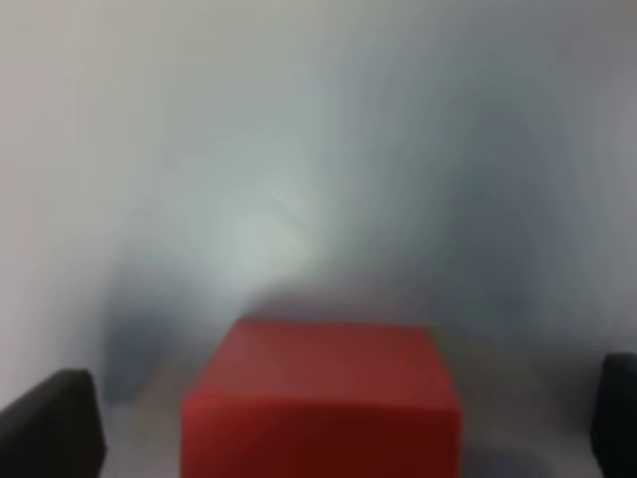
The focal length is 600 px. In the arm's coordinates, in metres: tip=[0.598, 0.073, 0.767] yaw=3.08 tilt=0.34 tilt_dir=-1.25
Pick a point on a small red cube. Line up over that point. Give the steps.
Small red cube: at (319, 404)
Where the gripper would land: (333, 391)
Error right in the image: about 0.000 m
Error up in the image: about 0.006 m (as if seen from straight overhead; perspective puts the point's pixel below the landing spot)
Image right, in the arm's axes = (cos(yaw), sin(yaw)) = (cos(3.08), sin(3.08)) = (-0.998, 0.062)
Image up, in the arm's axes = (-sin(yaw), cos(yaw)) = (-0.062, -0.998)
Move = error right * image right + error up * image up = 0.000 * (-0.998, 0.062) + 0.006 * (-0.062, -0.998) = (0.000, -0.006) m
Target = tip + move = (0.598, 0.073) + (0.000, -0.006) = (0.598, 0.067) m
Length of the move = sqrt(0.000^2 + (-0.006)^2) = 0.006 m
Lined up already (within 0.02 m)? 0.006 < 0.02, so yes
